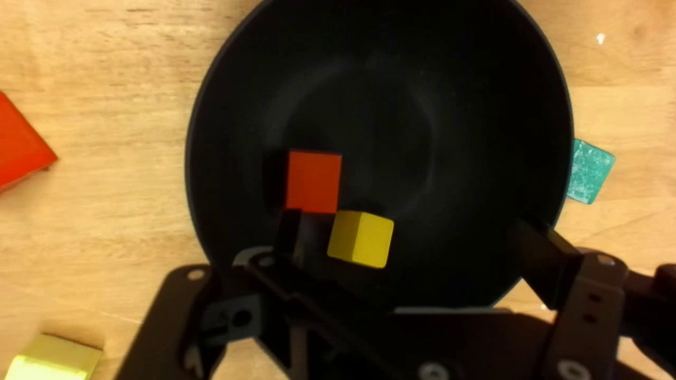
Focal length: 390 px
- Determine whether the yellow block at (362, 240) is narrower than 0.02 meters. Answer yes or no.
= No.
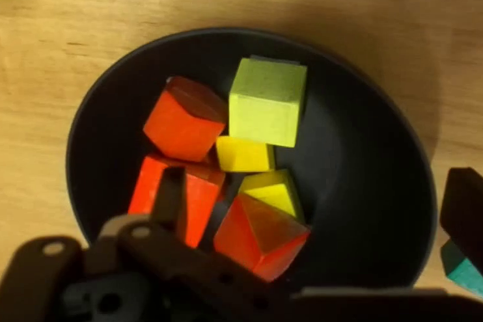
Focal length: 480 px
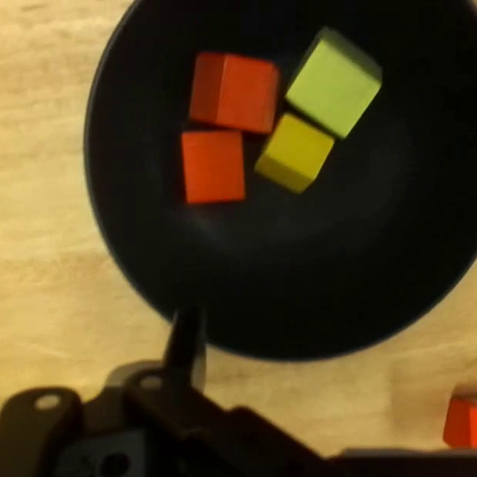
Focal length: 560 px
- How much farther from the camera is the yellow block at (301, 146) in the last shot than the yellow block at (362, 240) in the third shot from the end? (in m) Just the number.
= 0.050
